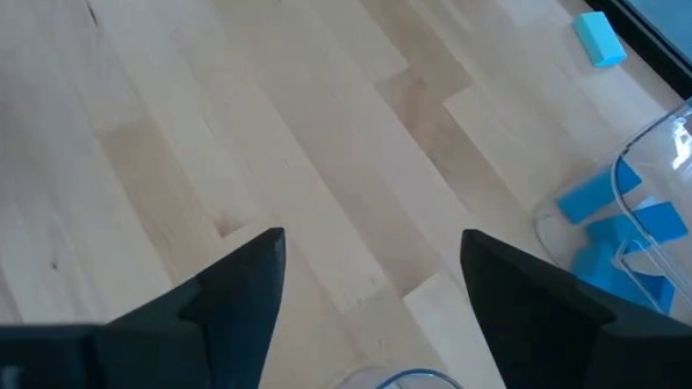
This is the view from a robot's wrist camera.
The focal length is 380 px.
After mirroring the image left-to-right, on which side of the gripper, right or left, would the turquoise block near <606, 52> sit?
Left

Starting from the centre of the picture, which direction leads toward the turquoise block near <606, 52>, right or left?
Right

